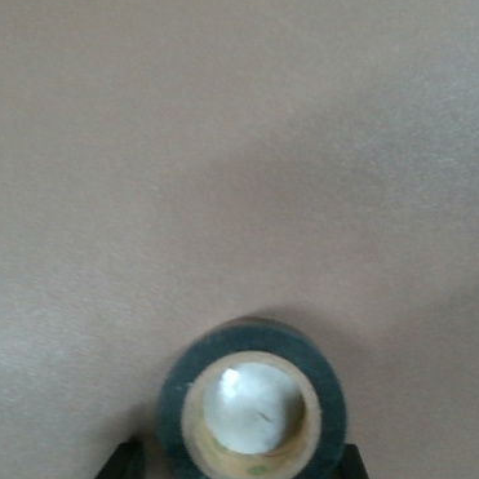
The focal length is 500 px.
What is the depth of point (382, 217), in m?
0.145
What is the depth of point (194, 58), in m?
0.142
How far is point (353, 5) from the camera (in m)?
0.141
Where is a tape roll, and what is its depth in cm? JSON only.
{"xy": [252, 404], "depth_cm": 14.6}
